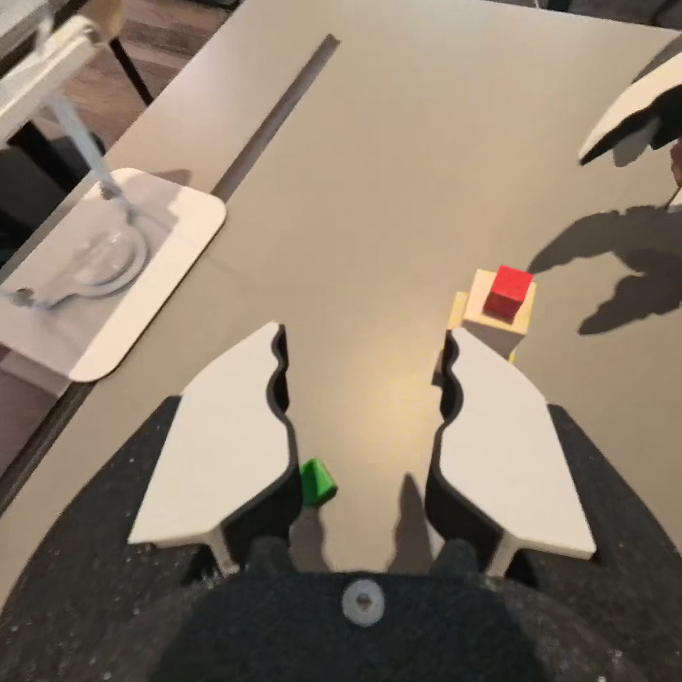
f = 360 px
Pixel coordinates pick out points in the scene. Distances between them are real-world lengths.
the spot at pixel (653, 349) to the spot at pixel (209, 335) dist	38.8 cm.
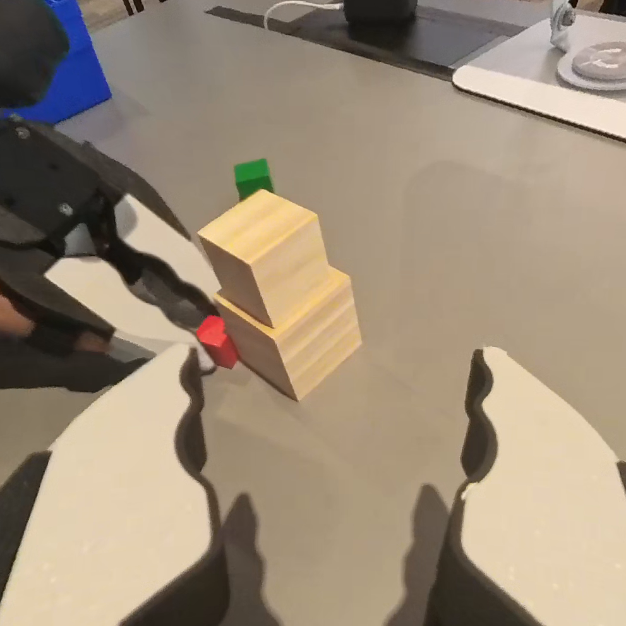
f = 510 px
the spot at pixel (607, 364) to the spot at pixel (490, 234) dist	11.9 cm.
